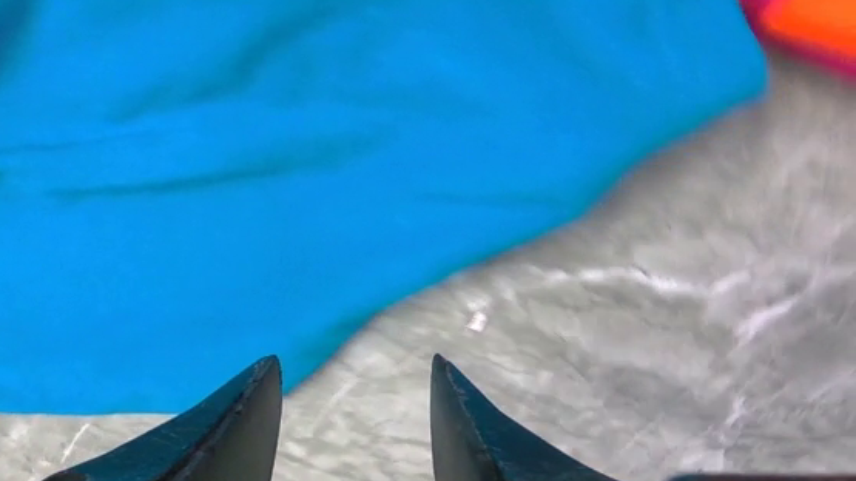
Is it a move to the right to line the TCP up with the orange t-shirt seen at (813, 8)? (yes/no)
yes
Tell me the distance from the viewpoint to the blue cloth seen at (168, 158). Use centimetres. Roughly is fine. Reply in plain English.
Seen from the camera, the blue cloth seen at (168, 158) lies at a depth of 23 cm.
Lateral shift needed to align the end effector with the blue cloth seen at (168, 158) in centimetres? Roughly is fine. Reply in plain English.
The lateral offset of the blue cloth seen at (168, 158) from the gripper fingertips is 7 cm left.
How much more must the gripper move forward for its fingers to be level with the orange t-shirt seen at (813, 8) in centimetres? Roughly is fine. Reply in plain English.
Along the gripper's pointing direction, the orange t-shirt seen at (813, 8) lies ahead of the fingertips by 6 cm.
